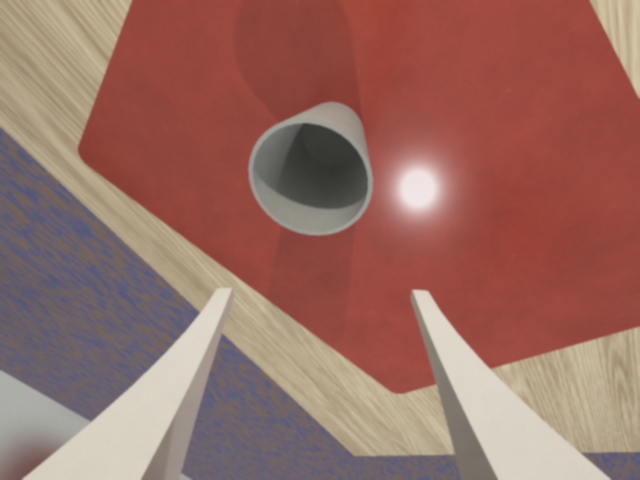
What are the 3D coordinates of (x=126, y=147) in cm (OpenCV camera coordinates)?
(-22.0, -10.5, 34.4)

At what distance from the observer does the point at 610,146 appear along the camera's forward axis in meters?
0.255

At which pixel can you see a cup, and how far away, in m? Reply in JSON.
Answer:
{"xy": [313, 170], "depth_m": 0.293}

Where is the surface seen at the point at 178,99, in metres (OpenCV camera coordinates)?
(-0.140, -0.139, 0.300)

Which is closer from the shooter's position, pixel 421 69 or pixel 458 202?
pixel 421 69

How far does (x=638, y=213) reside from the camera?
283 millimetres

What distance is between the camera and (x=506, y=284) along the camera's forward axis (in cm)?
35.8

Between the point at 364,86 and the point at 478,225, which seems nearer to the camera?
the point at 364,86

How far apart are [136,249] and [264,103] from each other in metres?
0.304

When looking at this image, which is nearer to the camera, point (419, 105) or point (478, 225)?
point (419, 105)

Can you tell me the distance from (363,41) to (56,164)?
0.394 meters

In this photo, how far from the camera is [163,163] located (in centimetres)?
34.7

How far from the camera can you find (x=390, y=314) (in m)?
0.425

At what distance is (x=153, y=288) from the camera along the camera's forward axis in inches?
70.99

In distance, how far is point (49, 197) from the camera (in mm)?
1513

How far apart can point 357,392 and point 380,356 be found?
0.427 feet

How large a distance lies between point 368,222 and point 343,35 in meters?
0.179

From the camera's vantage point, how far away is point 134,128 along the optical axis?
1.074ft
